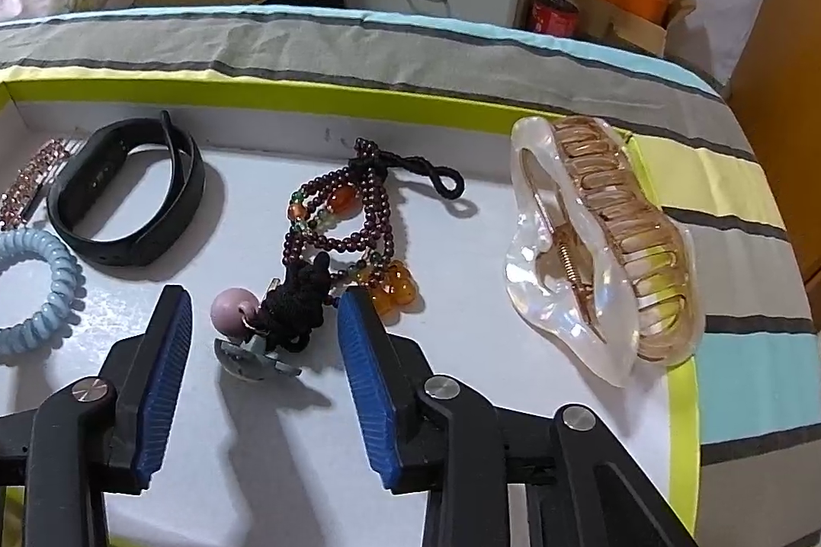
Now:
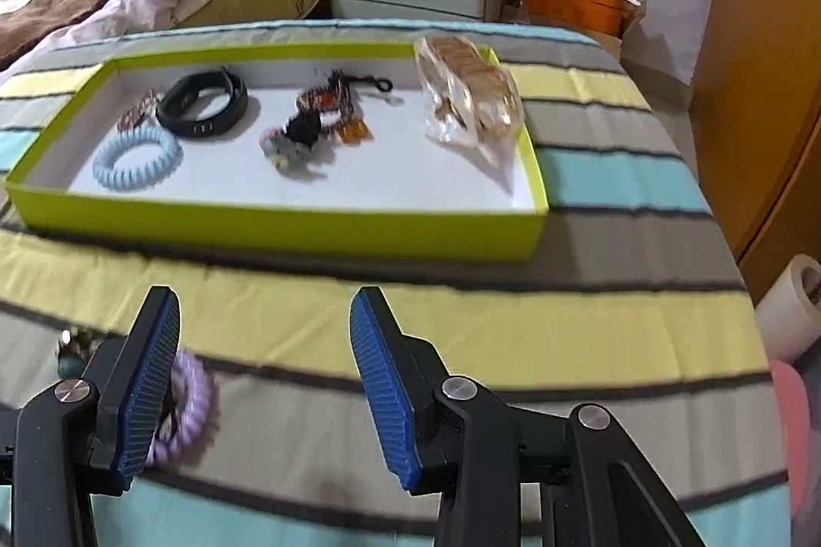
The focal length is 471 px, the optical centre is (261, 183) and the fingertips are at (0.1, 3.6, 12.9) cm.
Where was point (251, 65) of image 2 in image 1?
[215, 113]
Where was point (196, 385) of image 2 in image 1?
out of view
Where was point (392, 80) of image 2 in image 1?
[461, 170]
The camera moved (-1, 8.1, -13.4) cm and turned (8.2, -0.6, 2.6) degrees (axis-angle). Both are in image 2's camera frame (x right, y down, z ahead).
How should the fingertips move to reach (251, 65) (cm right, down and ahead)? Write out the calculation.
Match in image 1: (215, 113)
Lens distortion: small
Corrected for the turn = (215, 113) rotated by (-8.2, 0.6, -2.6) degrees = (219, 183)
Parallax in y = 183 - 65 = 118 px
Pixels from centre = 183 - 183 = 0 px
Depth = (focal length * move down - pixels from centre * move ahead) / parallax = (471 * 8.1 - 0 * (-13.4)) / 118 = (3815.1 - 0) / 118 = 3815.1 / 118 = 32.3 cm
Right of the camera: about -0.6 cm
Down from the camera: about -8.3 cm
From the fingertips = (right, down, depth) - fingertips = (-0.6, -8.3, 32.3) - (0.1, 3.6, 12.9) = (-0.7, -11.9, 19.4) cm
Would the fingertips close on that exact spot? no
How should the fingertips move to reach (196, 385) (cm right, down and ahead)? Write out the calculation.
Match in image 1: out of view, so can't triangulate
Depth by eye: about 16.4 cm
Right of the camera: about -2.4 cm
Down from the camera: about 7.6 cm
From the fingertips = (right, down, depth) - fingertips = (-2.4, 7.6, 16.4) - (0.1, 3.6, 12.9) = (-2.5, 4.0, 3.5) cm
Would the fingertips close on that exact spot? no
